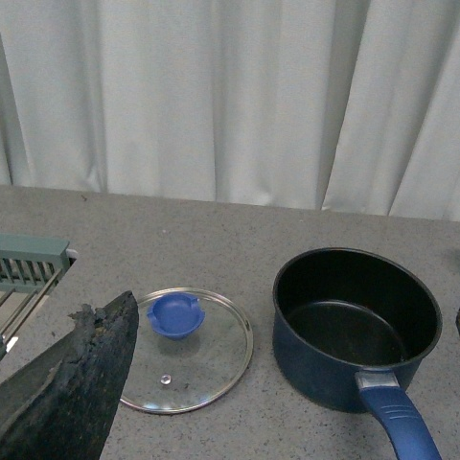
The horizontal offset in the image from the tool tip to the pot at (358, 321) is 11.3 cm to the right.
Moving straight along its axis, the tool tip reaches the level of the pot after 27.8 cm.
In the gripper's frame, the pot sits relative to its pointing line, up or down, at 26.1 cm down.
